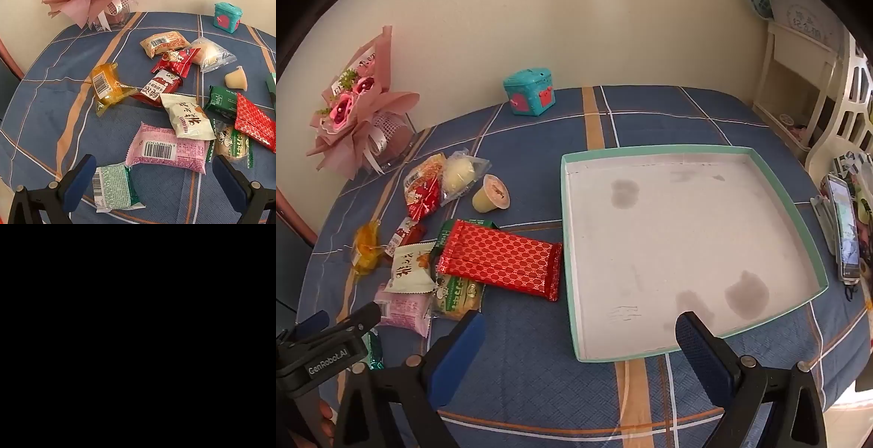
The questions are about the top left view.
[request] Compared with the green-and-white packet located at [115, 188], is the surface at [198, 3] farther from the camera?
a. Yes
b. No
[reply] a. Yes
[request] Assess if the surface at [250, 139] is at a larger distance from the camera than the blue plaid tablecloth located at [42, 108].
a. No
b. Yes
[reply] a. No
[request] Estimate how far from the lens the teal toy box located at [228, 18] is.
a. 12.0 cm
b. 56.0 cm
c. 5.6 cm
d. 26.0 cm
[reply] d. 26.0 cm
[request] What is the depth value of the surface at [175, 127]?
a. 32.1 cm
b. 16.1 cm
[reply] b. 16.1 cm
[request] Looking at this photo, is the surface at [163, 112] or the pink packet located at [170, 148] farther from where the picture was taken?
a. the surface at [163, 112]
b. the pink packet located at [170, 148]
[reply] a. the surface at [163, 112]
